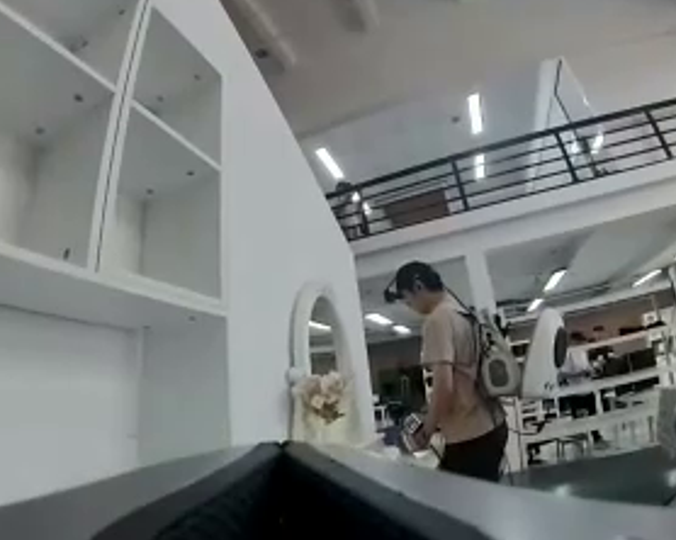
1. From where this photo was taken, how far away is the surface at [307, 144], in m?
5.808 metres.
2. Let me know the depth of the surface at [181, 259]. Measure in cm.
71.7 centimetres.
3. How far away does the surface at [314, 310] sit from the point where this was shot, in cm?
181.0 centimetres.
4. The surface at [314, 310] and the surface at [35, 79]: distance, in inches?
60.1 inches.
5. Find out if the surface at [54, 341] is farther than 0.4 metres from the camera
Yes.
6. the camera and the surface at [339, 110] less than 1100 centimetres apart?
Yes.
